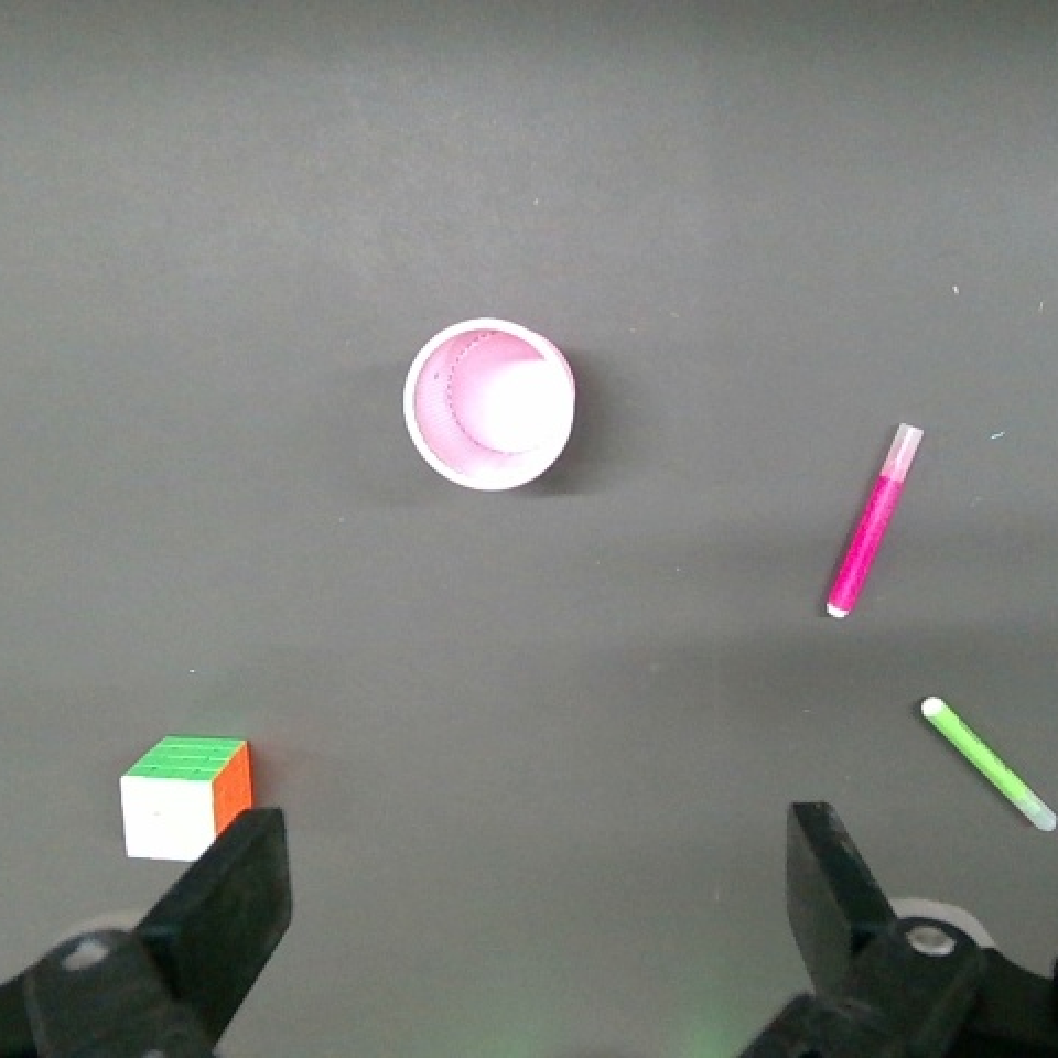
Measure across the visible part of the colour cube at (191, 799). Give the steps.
Real size ≈ 8.5 cm
Edge pixels: (122, 799), (254, 799)
Apparent size = 254 - 122 = 132 px
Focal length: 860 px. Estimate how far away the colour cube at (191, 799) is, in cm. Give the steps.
Distance = focal length × real size / apparent size = 860 × 8.5 / 132 = 55.4 cm
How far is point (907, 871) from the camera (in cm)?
61.8
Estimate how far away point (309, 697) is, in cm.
60.1
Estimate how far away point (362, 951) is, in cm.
64.9
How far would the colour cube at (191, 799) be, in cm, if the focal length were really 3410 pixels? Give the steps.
Distance = focal length × real size / apparent size = 3410 × 8.5 / 132 = 219.6 cm
